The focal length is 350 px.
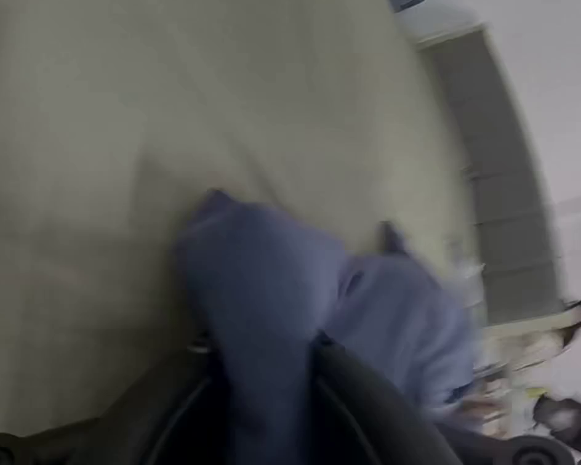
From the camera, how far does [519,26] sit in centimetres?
108.3

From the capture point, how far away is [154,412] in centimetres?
6.8

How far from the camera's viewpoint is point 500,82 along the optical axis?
40.61 inches

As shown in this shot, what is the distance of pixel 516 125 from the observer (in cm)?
100.1

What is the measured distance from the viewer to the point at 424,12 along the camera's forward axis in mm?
1234

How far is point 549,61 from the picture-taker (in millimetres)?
1028

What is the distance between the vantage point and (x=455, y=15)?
1.228 metres

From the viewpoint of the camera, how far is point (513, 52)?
1.086m

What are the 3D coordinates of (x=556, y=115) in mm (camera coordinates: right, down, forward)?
(983, -376, 996)

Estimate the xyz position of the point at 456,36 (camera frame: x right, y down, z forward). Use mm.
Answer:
(671, -733, 1123)

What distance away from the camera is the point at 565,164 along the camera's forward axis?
0.964m

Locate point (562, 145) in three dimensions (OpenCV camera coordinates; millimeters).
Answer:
(971, -258, 975)
